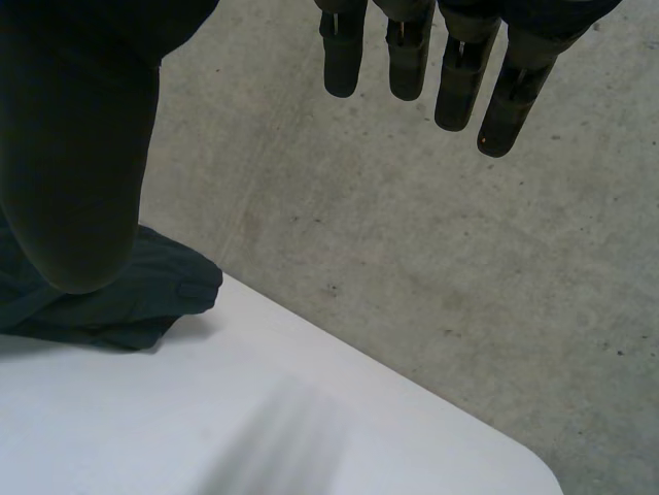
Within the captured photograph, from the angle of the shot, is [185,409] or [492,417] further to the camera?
[492,417]

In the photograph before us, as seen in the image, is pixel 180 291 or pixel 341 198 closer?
pixel 180 291

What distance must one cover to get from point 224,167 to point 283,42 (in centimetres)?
23.0

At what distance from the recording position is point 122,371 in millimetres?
404

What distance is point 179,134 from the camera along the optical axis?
0.731m

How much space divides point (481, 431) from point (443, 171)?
40.9 centimetres

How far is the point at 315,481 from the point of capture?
0.384 m

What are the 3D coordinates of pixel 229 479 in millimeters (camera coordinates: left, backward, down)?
(82, -342, 200)

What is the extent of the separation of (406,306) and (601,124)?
0.388 metres

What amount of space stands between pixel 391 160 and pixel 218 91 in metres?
0.323

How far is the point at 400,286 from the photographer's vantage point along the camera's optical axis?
66.9 centimetres

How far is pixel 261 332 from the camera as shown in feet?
1.980

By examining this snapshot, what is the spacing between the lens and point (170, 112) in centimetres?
72.9

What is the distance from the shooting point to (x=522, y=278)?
24.30 inches

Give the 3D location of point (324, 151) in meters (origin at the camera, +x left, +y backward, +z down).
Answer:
(0.002, -0.671, -0.153)

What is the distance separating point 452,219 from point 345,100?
0.254 metres

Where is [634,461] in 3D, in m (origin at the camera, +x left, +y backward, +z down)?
(-0.472, -0.616, 0.332)

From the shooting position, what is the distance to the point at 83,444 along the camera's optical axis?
31.3cm

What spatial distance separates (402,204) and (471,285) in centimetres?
16.7

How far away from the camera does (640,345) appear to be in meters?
0.591
